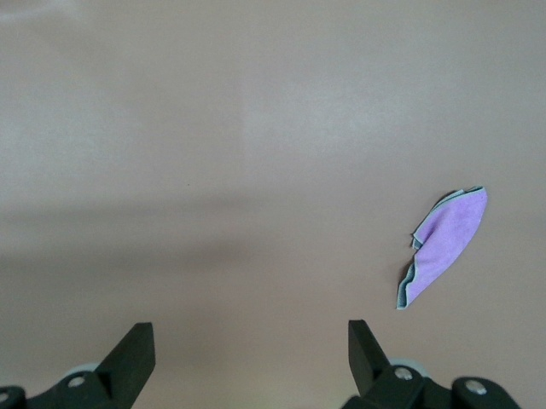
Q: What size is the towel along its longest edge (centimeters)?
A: Approximately 25.7 centimeters
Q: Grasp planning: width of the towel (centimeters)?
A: Approximately 9.9 centimeters
